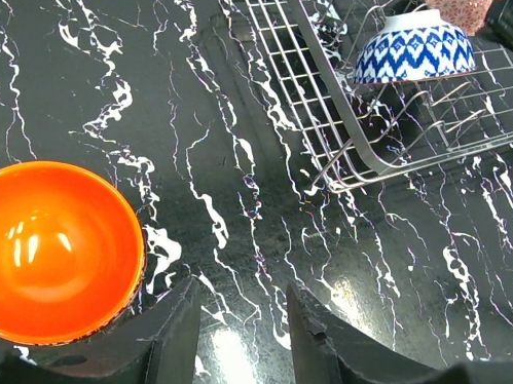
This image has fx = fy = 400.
Input: Is the blue-and-white zigzag-patterned ceramic bowl at x=418, y=46 to the gripper's left or to its right?
Output: right
Input: What forward advance puts the fingertips level with the blue-and-white zigzag-patterned ceramic bowl at x=418, y=46? (in centimeters) Just the number.
Output: 27.7
